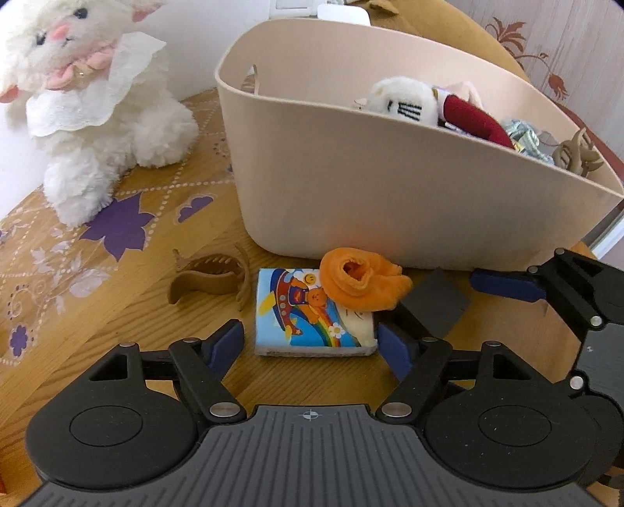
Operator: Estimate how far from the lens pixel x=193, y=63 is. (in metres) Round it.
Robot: 0.29 m
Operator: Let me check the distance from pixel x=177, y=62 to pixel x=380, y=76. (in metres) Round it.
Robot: 0.24 m
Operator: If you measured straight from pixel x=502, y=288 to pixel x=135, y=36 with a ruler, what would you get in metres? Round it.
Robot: 0.32 m
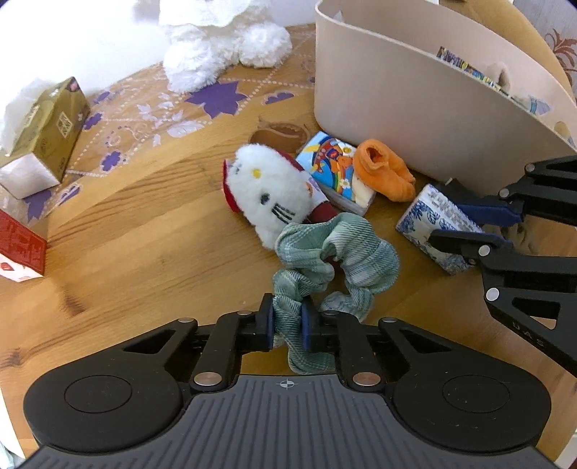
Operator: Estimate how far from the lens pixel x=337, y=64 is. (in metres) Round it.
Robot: 0.15 m
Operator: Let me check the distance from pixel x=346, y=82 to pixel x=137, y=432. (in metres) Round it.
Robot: 0.20 m
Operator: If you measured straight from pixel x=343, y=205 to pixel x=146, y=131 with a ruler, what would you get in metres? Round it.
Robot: 0.21 m
